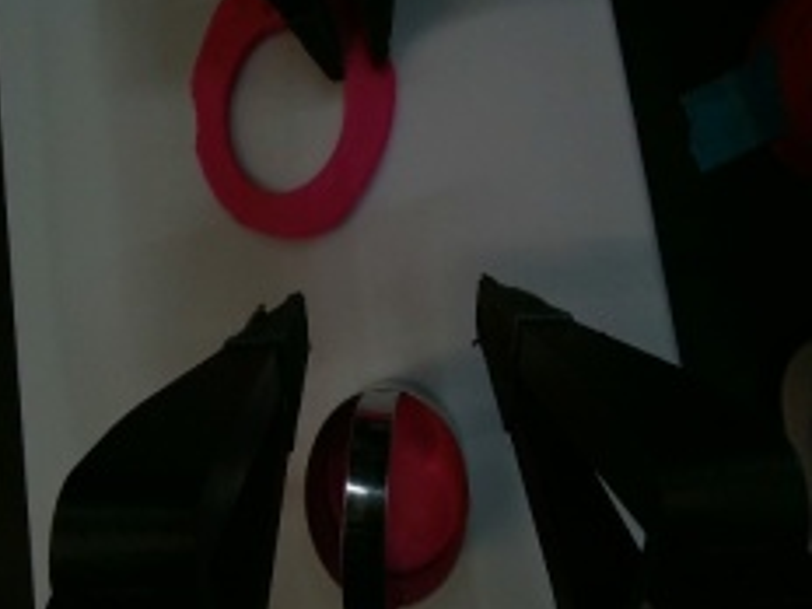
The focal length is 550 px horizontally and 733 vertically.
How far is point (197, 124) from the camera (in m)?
0.22
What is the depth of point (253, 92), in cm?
21.7
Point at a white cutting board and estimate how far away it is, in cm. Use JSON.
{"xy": [512, 155], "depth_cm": 19.9}
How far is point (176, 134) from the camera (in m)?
0.22
